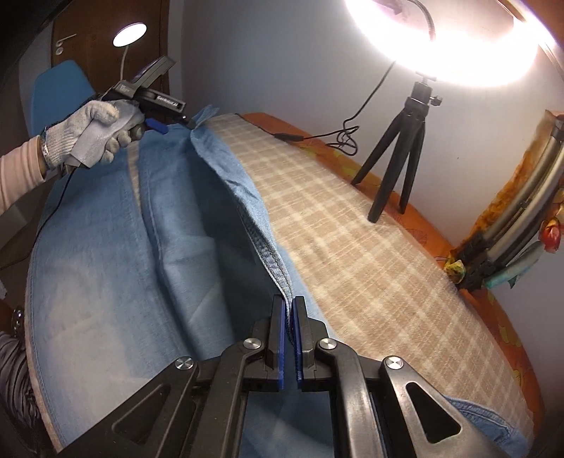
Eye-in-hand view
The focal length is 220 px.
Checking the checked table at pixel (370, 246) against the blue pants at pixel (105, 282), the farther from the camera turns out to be the checked table.
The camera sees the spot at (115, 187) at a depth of 269 mm.
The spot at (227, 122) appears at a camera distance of 465 mm.
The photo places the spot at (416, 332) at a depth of 187 mm.
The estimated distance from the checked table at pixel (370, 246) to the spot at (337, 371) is 217 mm.
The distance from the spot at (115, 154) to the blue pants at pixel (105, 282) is 334 mm.
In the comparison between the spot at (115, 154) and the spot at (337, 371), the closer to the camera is the spot at (337, 371).
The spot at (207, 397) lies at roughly 48 mm from the camera.
